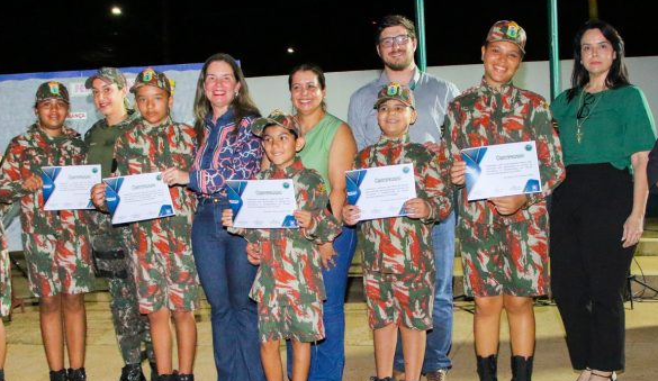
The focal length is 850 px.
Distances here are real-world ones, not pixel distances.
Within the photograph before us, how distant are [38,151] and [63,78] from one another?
342cm

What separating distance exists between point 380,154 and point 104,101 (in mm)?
1773

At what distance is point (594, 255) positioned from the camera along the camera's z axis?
4601mm

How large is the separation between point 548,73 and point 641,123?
5199 mm

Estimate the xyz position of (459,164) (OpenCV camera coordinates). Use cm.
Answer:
(67, -13, 435)

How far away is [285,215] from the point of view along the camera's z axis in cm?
430

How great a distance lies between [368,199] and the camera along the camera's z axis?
172 inches

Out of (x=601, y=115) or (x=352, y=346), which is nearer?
(x=601, y=115)

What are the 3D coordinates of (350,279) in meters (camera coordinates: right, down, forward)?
(0.21, 0.87, 8.32)

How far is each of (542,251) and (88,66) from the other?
25.2 meters

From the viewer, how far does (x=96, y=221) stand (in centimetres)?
536

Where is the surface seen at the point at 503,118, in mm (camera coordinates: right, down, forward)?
(904, -373, 4392)

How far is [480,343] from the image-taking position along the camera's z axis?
453 centimetres

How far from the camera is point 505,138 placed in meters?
4.39

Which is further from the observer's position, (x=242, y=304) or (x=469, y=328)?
(x=469, y=328)

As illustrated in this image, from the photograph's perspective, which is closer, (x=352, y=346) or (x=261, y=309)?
(x=261, y=309)

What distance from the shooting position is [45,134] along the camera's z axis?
17.4 feet

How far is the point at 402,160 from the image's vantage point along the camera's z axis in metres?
4.47

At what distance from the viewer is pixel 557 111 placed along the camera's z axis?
4.77 metres

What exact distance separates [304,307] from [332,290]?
41cm

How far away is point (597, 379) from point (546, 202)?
3.55 feet
